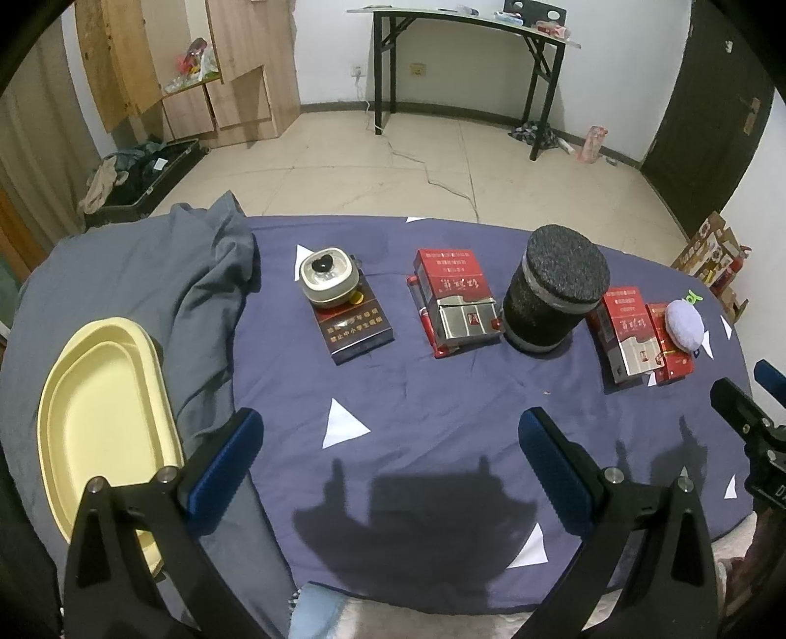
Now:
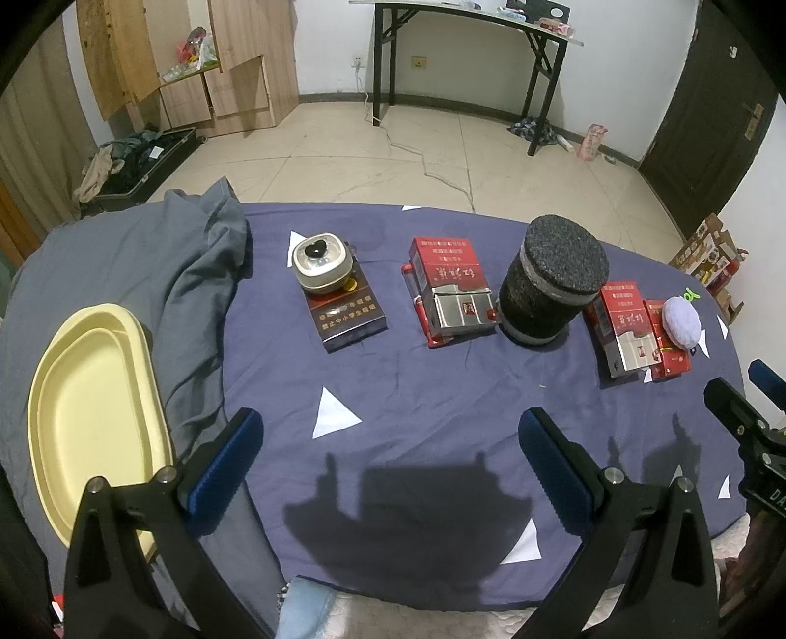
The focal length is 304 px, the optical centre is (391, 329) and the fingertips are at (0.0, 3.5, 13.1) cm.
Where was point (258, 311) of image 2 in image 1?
[266, 325]
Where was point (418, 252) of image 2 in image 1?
[423, 264]
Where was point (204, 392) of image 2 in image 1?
[215, 404]
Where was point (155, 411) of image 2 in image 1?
[167, 424]
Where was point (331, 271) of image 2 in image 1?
[338, 285]
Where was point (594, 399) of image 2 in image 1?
[598, 404]
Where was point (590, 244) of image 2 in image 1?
[590, 252]
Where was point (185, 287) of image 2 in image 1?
[194, 302]
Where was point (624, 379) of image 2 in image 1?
[627, 384]
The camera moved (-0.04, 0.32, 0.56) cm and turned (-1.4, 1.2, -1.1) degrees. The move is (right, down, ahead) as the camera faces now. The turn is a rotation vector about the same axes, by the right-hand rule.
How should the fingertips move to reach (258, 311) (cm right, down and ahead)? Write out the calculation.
In image 1: (266, 325)
Lens distortion: small
Without the rotation = (266, 325) rotated by (1.4, -1.2, 1.1) degrees = (259, 315)
Parallax in y = 315 - 311 = 4 px, too small to triangulate
Depth ≈ 25.1 cm
Right of the camera ≈ -11.8 cm
Down from the camera ≈ -1.6 cm
Offset = (right, down, depth) - fingertips = (-11.8, -1.6, 25.1) - (0.0, 3.5, 13.1) = (-11.8, -5.1, 12.0) cm
Between the fingers? no
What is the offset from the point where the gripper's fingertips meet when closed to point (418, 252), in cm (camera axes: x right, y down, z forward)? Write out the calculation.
In image 1: (423, 264)
Lens distortion: small
Without the rotation = (423, 264) rotated by (1.4, -1.2, 1.1) degrees = (418, 257)
Parallax in y = 257 - 252 = 5 px, too small to triangulate
Depth ≈ 24.0 cm
Right of the camera = (x - centre x) · depth / focal length = (418 - 391) · 24.0 / 304 = 2.1 cm
Down from the camera = (y - centre y) · depth / focal length = (252 - 329) · 24.0 / 304 = -6.1 cm
Offset = (right, down, depth) - fingertips = (2.1, -6.1, 24.0) - (0.0, 3.5, 13.1) = (2.1, -9.6, 10.9) cm
Between the fingers? no
